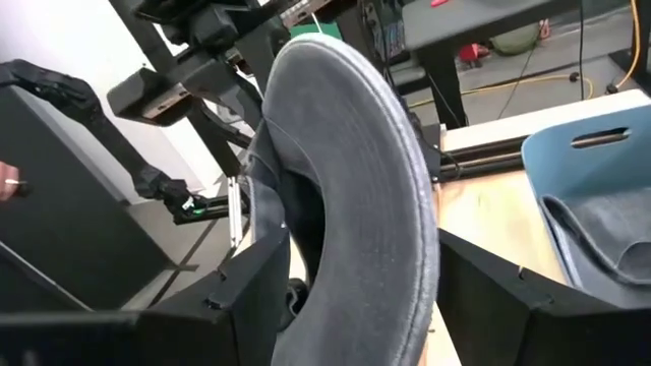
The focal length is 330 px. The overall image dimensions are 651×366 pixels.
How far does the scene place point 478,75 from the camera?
9.538ft

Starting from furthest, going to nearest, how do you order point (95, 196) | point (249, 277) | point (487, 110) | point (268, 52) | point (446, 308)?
point (487, 110)
point (95, 196)
point (268, 52)
point (446, 308)
point (249, 277)

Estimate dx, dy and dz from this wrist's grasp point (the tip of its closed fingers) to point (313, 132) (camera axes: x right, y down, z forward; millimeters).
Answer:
(-17, -38, 17)

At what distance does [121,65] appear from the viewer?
2688mm

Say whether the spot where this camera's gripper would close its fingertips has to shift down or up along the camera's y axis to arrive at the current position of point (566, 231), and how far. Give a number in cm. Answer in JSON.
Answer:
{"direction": "down", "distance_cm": 3.4}

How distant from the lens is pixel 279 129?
15.3 centimetres

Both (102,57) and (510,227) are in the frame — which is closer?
(510,227)

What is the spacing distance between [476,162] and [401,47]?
1.918 feet

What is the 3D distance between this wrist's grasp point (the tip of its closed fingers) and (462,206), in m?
0.478

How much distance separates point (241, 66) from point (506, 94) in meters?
2.683

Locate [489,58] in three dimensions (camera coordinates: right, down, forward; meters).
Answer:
(1.505, -1.190, 3.117)

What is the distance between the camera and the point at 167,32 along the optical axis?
0.672ft

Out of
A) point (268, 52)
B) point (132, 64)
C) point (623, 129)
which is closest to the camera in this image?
point (268, 52)

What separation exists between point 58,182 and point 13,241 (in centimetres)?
37.2

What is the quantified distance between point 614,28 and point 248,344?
362.7 cm

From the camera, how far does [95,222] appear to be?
2051 millimetres

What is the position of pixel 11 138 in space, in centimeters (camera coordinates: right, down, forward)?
(-171.4, -23.8, 174.7)

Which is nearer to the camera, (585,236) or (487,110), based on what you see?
(585,236)

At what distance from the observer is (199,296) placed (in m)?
0.062

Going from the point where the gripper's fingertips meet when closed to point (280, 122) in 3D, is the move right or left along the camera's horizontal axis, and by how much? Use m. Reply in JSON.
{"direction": "left", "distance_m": 0.034}

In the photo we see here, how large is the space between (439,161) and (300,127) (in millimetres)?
539

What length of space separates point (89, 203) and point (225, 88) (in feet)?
7.579

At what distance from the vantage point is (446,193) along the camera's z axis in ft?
1.915

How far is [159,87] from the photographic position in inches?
8.86

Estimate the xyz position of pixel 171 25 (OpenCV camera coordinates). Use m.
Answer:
(-0.099, -0.098, 0.202)

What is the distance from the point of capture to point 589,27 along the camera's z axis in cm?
278.8
